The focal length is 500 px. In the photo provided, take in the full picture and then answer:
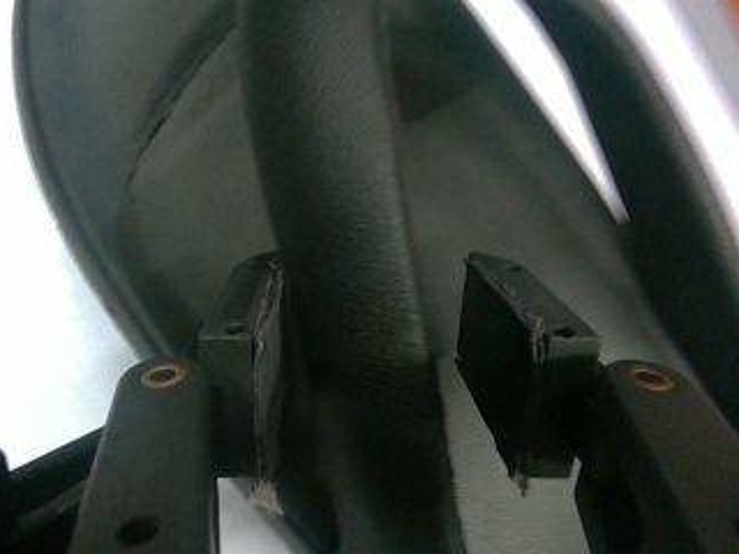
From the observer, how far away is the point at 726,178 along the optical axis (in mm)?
158

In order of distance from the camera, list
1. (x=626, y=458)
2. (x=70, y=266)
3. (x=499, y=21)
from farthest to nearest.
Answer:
(x=499, y=21) > (x=70, y=266) > (x=626, y=458)

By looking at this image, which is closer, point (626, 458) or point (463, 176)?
point (626, 458)

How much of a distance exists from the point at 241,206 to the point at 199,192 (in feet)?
0.03

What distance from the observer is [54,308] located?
0.400 ft

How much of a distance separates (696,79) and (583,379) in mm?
134

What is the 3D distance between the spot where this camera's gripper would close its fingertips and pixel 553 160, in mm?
66

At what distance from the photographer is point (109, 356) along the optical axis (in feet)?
0.40

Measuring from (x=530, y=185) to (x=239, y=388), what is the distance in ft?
0.32

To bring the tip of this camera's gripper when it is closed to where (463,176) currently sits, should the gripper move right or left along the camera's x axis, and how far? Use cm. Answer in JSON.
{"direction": "right", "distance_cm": 2.4}

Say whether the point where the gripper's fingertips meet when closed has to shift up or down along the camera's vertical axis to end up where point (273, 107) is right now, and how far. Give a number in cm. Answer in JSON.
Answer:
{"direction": "up", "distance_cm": 3.1}

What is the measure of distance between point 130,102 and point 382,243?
0.246 feet

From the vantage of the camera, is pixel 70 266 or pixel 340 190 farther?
pixel 70 266

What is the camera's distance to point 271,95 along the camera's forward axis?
0.07 meters

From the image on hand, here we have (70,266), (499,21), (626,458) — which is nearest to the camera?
(626,458)

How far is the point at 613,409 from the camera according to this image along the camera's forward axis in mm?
66

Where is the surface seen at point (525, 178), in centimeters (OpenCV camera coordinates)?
(4.0, -2.6, 13.5)

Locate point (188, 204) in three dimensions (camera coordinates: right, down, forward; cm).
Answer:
(-4.2, -1.7, 11.3)

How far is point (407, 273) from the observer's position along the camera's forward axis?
0.235ft

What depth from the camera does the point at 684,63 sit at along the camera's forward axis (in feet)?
0.53

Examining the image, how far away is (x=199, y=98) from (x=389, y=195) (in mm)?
69

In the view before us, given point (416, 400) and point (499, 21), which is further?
point (499, 21)

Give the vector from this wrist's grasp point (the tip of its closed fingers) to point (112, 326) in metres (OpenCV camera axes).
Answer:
(-0.067, 0.005, 0.010)

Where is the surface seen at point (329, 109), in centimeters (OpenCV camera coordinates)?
(-0.6, -2.3, 6.8)

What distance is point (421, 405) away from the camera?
74 mm

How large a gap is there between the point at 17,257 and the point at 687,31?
20.4 cm

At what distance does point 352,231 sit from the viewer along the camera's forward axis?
70mm
